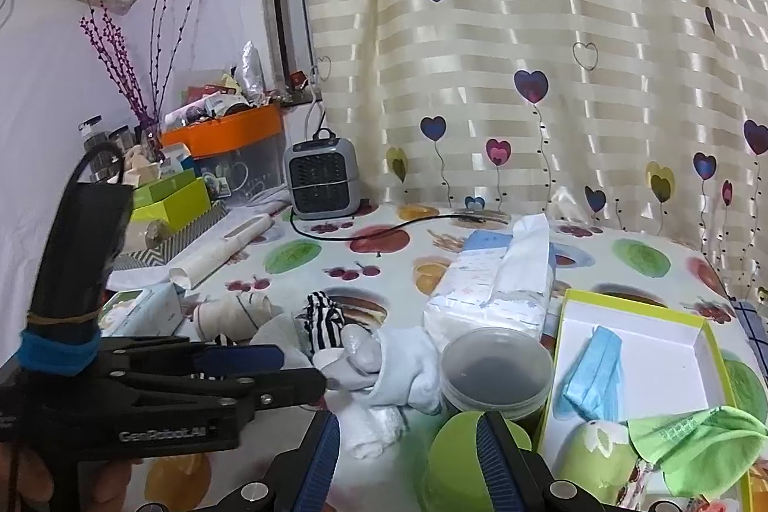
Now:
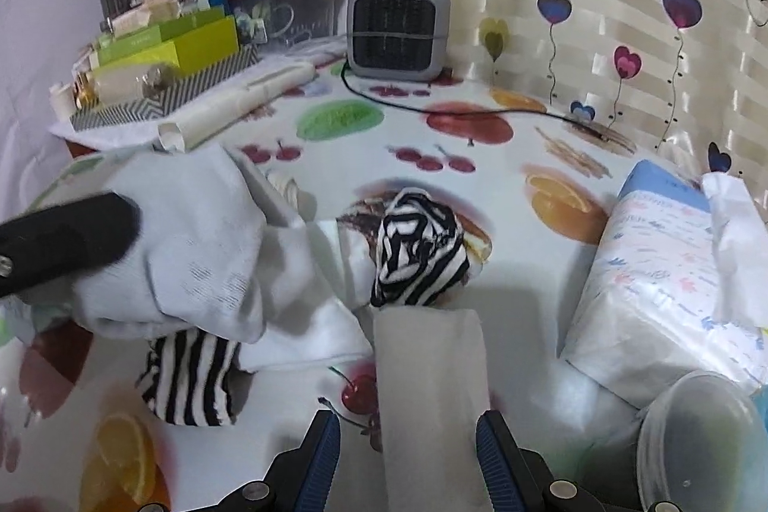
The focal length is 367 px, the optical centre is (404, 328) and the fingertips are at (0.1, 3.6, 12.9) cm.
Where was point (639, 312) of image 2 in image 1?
[443, 314]
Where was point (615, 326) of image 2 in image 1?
[437, 327]
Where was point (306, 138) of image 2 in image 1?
[271, 272]
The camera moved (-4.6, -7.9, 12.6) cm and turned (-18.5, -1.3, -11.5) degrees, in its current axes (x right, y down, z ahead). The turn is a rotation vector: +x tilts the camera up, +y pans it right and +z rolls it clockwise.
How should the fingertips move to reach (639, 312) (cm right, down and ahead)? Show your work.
Same point in image 1: (443, 314)
Lens distortion: too large to triangulate
Estimated depth ≈ 11.7 cm
Right of the camera ≈ 8.8 cm
Down from the camera ≈ -0.6 cm
Offset = (right, down, depth) - fingertips = (8.8, -0.6, 11.7) - (0.1, 3.6, 12.9) = (8.7, -4.2, -1.2) cm
If I closed now, would that point be between the fingertips? no
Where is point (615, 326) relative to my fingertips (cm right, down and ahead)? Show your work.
Same point in image 1: (437, 327)
Lens distortion: too large to triangulate
Estimated depth ≈ 12.7 cm
Right of the camera ≈ 8.3 cm
Down from the camera ≈ -0.1 cm
Offset = (right, down, depth) - fingertips = (8.3, -0.1, 12.7) - (0.1, 3.6, 12.9) = (8.2, -3.7, -0.2) cm
If I closed now, would that point be between the fingertips? no
